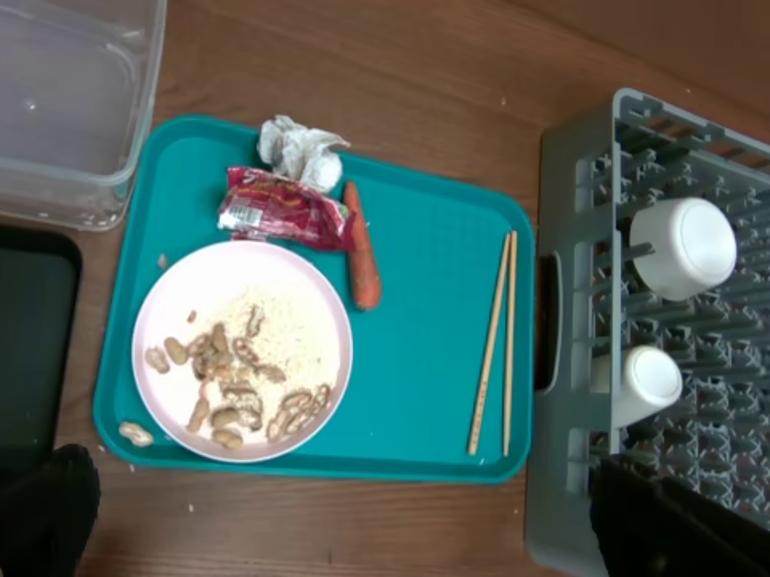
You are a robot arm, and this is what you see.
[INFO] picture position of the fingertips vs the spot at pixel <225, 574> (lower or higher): higher
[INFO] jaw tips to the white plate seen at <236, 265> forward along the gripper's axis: 34.8 centimeters
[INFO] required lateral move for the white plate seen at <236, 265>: left
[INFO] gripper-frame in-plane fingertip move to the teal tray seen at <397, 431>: right: 4.7 centimeters and down: 26.9 centimeters
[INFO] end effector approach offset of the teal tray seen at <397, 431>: 31.7 centimeters
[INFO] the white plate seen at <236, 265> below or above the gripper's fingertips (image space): above
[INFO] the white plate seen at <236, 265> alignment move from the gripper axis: left: 9.7 centimeters and down: 10.9 centimeters
